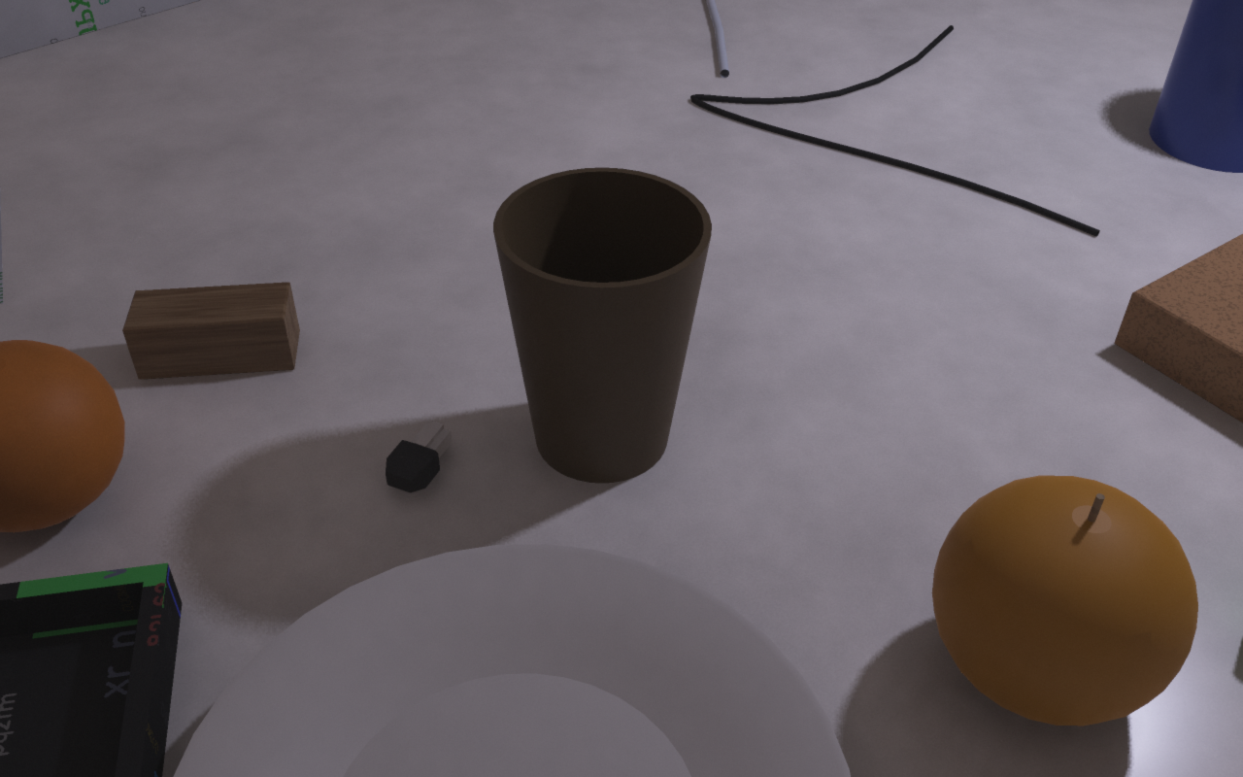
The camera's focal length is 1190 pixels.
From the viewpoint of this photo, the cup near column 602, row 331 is 42.3 cm away.
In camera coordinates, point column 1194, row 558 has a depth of 46.0 cm.
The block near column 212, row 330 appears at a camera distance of 51.8 cm.
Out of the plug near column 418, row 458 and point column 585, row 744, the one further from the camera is the plug near column 418, row 458.
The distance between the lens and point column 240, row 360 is 53.1 cm.
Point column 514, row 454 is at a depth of 49.9 cm.
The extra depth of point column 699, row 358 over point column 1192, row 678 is 13.0 cm.
